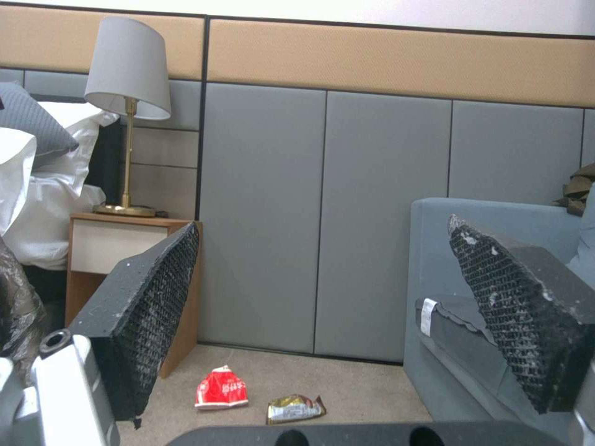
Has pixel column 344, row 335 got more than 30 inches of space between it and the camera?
Yes.

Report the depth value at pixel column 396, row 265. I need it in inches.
39.9

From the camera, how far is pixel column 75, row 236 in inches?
40.2

